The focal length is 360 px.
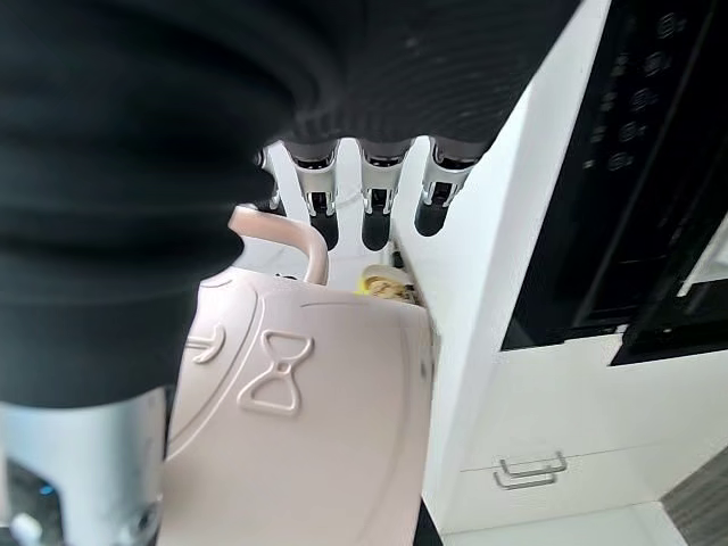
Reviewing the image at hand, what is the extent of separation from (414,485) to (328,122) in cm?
9.2

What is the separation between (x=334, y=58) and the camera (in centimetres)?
5.7

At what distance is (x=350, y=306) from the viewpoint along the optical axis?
0.389 feet

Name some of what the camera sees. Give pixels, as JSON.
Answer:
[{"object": "cup", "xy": [307, 432]}]

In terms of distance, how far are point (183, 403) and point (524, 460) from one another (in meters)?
0.77

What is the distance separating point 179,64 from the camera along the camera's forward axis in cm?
4.2

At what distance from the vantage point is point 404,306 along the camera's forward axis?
0.12 metres

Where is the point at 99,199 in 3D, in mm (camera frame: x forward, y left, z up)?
(43, 29, 11)

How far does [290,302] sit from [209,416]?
4.1 centimetres

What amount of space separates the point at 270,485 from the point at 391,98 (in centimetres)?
9.3

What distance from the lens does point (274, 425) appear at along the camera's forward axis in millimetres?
98

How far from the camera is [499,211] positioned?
1.073 ft

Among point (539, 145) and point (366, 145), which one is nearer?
point (366, 145)

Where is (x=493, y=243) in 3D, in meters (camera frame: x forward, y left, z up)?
(0.348, -0.143, 0.046)

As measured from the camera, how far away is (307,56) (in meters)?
0.05

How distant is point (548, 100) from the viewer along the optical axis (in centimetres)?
26.8

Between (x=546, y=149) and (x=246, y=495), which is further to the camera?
(x=546, y=149)

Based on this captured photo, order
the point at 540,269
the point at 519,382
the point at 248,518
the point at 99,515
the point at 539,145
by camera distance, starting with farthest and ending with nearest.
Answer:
1. the point at 519,382
2. the point at 540,269
3. the point at 539,145
4. the point at 248,518
5. the point at 99,515
